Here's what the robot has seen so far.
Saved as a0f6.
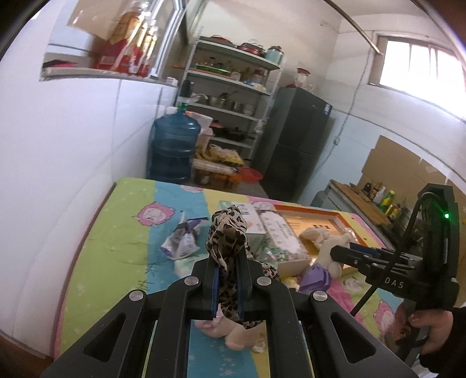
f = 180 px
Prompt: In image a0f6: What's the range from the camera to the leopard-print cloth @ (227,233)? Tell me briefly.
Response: Depth: 101 mm.

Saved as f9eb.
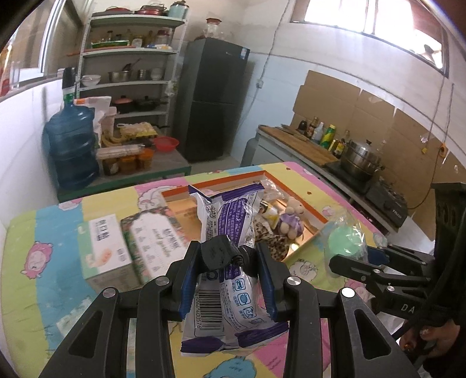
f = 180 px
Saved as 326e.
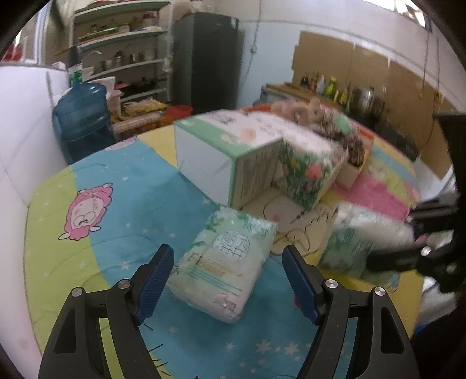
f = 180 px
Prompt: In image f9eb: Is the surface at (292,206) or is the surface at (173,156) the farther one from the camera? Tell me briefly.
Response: The surface at (173,156) is further away.

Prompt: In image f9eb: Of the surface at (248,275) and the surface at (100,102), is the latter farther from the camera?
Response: Yep.

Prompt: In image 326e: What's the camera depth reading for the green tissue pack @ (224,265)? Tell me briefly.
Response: 106 mm, roughly.

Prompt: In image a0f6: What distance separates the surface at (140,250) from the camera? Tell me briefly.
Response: The depth is 268 mm.

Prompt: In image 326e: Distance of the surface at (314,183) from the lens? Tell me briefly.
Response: It's about 159 mm away.

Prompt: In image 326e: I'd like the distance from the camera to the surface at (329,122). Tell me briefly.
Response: Maybe 268 mm.

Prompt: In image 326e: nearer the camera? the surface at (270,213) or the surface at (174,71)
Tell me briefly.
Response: The closer one is the surface at (270,213).

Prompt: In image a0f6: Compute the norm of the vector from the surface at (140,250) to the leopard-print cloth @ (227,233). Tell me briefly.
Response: It's about 233 mm.

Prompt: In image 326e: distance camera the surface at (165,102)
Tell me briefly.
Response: The camera is 1716 mm from the surface at (165,102).

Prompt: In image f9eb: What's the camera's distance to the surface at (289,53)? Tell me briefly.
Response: 1481 mm from the camera.

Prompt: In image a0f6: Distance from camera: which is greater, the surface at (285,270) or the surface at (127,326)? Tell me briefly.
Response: The surface at (285,270).

